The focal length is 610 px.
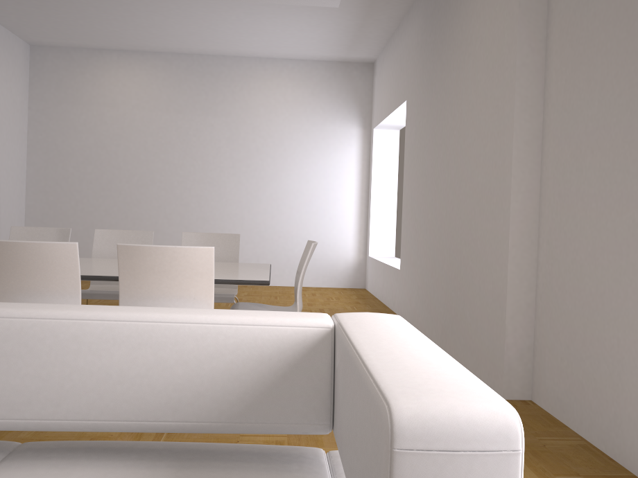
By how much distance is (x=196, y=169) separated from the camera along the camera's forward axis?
9334 millimetres

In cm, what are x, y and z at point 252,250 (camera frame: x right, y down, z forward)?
(-103, 17, 944)

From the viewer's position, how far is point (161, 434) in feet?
9.91

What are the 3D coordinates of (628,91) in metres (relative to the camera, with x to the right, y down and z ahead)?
(1.45, -0.69, 2.87)

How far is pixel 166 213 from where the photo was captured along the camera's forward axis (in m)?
9.33

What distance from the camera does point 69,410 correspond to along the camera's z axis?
1356mm

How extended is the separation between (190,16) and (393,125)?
3206mm

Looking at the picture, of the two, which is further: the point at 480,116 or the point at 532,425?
the point at 480,116

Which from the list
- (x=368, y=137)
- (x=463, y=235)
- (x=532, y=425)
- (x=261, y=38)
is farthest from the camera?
(x=368, y=137)

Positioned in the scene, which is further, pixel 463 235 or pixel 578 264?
pixel 463 235

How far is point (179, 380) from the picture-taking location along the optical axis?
138 centimetres

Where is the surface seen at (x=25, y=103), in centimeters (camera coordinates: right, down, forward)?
(-434, -201, 901)

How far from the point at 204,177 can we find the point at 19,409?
8.18 m

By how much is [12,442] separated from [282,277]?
799 centimetres

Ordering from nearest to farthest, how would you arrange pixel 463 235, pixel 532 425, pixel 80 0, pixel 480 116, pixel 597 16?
pixel 597 16 < pixel 532 425 < pixel 480 116 < pixel 463 235 < pixel 80 0

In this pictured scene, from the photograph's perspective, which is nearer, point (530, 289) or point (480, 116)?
point (530, 289)

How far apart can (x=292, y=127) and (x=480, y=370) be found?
598cm

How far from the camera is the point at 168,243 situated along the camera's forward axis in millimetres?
9349

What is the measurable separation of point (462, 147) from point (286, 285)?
5157mm

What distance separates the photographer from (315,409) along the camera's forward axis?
1397 mm

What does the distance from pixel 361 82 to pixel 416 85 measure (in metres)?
3.11

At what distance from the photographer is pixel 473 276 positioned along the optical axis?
4468 millimetres

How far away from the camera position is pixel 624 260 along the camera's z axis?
2.88 meters
